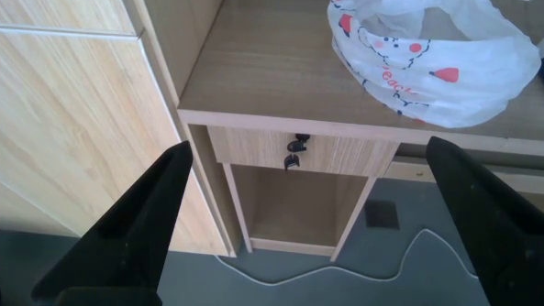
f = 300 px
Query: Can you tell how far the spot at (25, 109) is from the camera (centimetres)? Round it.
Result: Depth: 45 cm.
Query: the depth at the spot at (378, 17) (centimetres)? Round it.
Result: 53 cm, roughly.
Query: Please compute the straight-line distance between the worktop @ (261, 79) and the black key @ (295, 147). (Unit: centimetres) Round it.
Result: roughly 11 cm
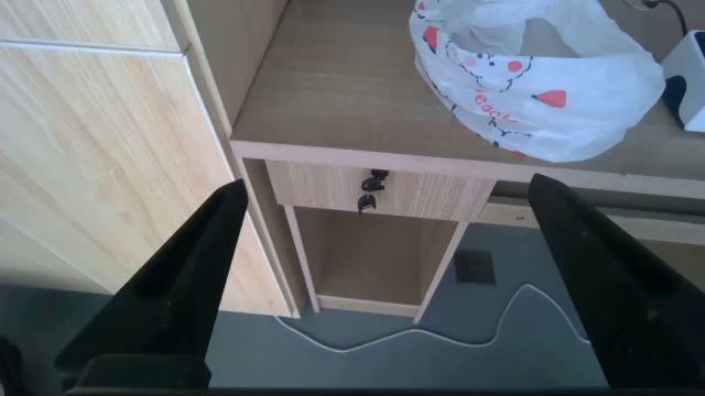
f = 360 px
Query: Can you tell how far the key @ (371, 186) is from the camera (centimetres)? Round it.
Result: Depth: 45 cm.
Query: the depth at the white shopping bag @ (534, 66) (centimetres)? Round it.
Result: 31 cm, roughly.
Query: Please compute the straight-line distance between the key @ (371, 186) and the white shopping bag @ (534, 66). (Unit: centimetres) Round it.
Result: roughly 22 cm
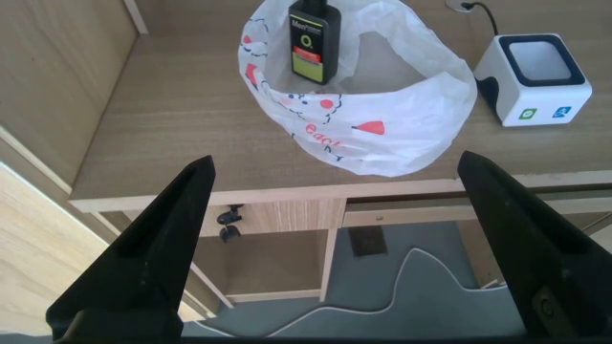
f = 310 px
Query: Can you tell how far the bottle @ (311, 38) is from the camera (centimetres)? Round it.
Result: Depth: 40 cm.
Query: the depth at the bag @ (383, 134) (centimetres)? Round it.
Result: 30 cm, roughly.
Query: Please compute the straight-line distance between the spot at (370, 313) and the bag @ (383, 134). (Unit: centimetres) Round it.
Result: roughly 82 cm
